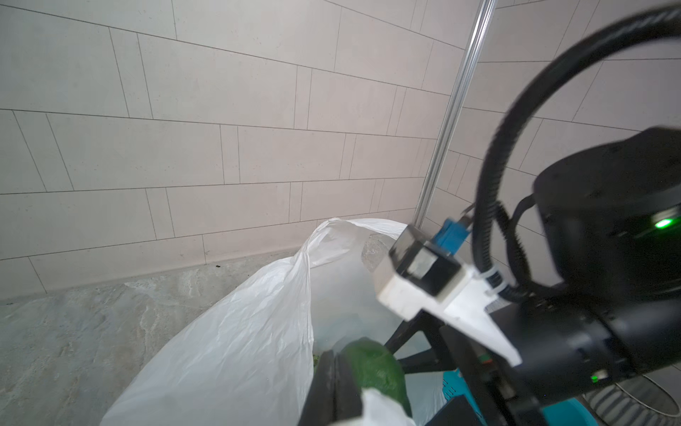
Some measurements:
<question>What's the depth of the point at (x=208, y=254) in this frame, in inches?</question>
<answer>From the lens, the point at (x=208, y=254) is about 25.5 in away.</answer>
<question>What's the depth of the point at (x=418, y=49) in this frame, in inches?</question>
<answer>From the lens, the point at (x=418, y=49) is about 26.6 in away.</answer>
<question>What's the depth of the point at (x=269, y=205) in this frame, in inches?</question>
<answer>From the lens, the point at (x=269, y=205) is about 26.4 in away.</answer>
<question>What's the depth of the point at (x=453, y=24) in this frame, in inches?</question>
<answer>From the lens, the point at (x=453, y=24) is about 27.3 in away.</answer>
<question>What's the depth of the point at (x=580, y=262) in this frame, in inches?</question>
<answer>From the lens, the point at (x=580, y=262) is about 5.6 in away.</answer>
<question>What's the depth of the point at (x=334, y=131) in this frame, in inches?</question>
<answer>From the lens, the point at (x=334, y=131) is about 26.2 in away.</answer>
